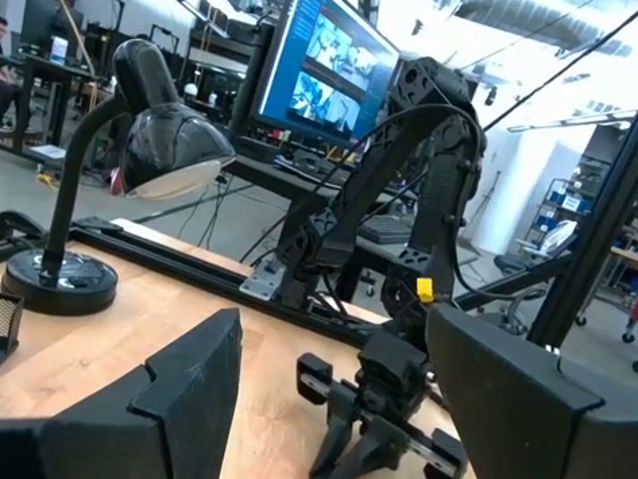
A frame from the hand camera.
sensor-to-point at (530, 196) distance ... 4.98 m.
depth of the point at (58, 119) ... 3.85 m.
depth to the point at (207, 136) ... 0.45 m.
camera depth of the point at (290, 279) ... 0.67 m.
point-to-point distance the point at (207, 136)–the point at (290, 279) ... 0.29 m.
